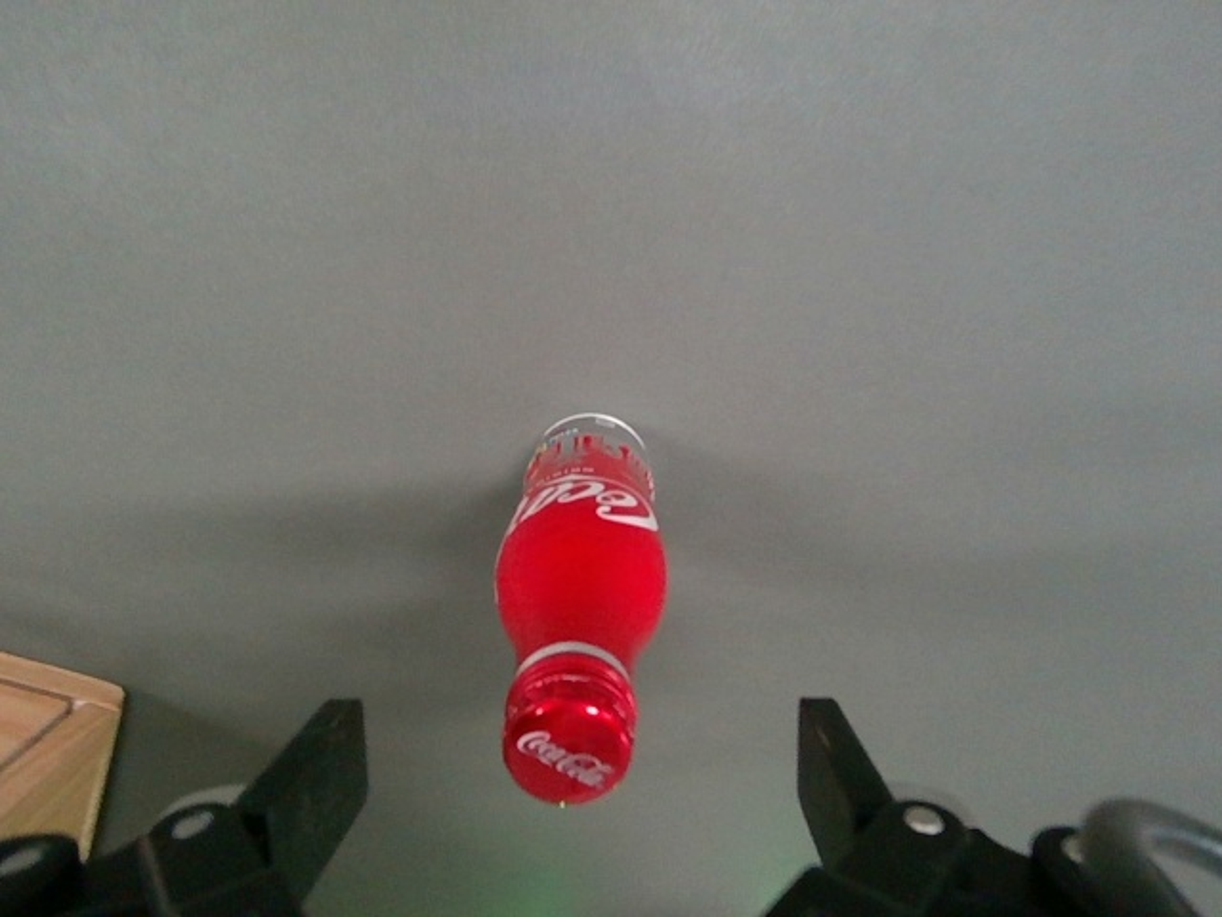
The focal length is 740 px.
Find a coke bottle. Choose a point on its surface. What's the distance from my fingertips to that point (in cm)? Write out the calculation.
Where the fingertips would meet: at (573, 712), depth ≈ 15.5 cm
Coke bottle: at (577, 598), depth ≈ 19.0 cm
Ahead = object depth − fingertip depth = 19.0 − 15.5 = 3.5 cm
Right of the fingertips ≈ -0.1 cm
Down from the fingertips ≈ -1.7 cm
Distance = √(ahead² + right² + down²) = √(3.5² + (-0.1)² + (-1.7)²) = 3.9 cm
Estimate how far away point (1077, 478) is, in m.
0.33
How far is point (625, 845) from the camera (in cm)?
39.0
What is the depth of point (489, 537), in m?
0.33
